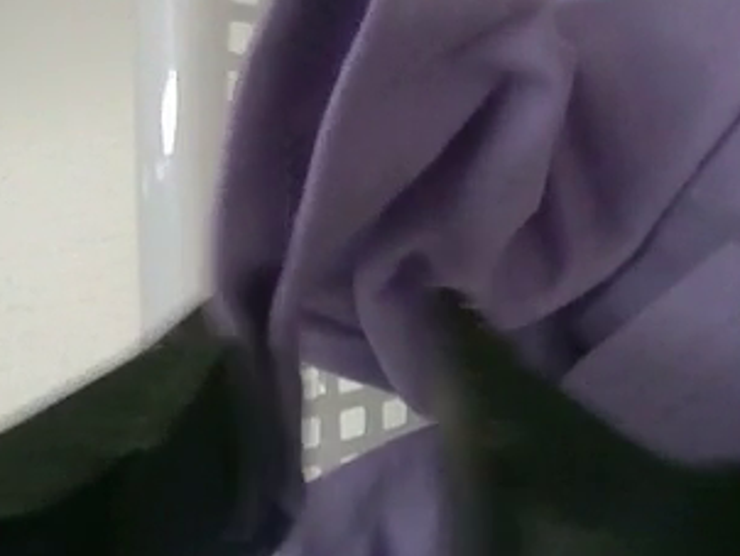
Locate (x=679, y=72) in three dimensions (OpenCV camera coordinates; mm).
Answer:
(59, -39, 180)

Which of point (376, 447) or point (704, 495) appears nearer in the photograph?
point (704, 495)

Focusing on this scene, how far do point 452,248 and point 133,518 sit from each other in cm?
8.9

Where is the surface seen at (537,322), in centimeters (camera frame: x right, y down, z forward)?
(3.3, 0.8, 18.9)

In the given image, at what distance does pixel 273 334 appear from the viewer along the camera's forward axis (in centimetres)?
12.4

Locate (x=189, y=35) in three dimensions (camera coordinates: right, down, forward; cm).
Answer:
(-3.3, -4.4, 17.2)

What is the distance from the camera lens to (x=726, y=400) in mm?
182

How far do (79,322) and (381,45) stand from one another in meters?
0.263

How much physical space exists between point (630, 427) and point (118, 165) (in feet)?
0.706

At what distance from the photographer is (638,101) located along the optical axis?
183 millimetres

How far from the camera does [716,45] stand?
0.177 metres

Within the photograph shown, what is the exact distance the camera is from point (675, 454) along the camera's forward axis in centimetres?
18.7

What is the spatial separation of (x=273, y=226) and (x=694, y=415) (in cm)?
10.3

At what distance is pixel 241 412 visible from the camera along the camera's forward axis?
0.127m

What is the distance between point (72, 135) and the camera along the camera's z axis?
348mm

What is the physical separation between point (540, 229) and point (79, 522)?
5.31 inches

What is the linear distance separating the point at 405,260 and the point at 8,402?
0.265m

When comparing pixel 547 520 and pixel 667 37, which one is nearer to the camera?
pixel 547 520

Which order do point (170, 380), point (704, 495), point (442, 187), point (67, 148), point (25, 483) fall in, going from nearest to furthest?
point (704, 495)
point (25, 483)
point (170, 380)
point (442, 187)
point (67, 148)

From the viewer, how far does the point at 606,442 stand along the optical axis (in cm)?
8.8

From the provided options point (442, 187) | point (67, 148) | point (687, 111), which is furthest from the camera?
point (67, 148)

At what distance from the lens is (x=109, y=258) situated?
34.1 cm

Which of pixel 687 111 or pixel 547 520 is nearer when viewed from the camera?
pixel 547 520
